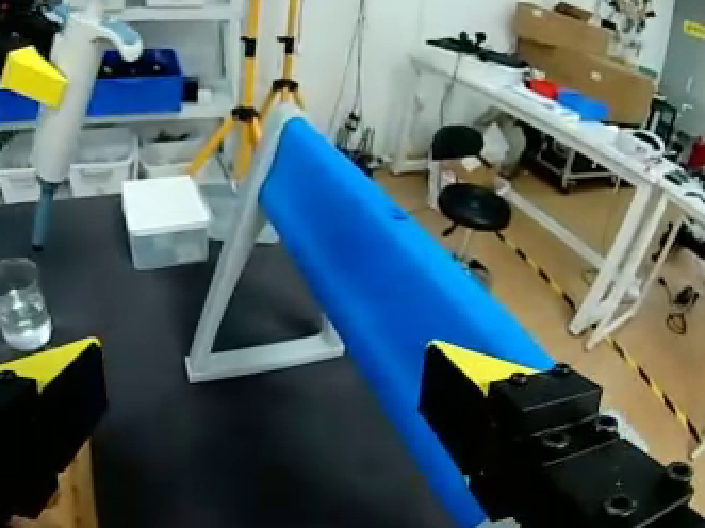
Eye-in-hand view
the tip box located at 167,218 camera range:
52.5 centimeters
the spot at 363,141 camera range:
277.0 centimeters
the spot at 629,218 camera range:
143.5 centimeters
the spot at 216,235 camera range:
57.1 centimeters
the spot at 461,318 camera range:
16.6 centimeters
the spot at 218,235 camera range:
57.2 centimeters
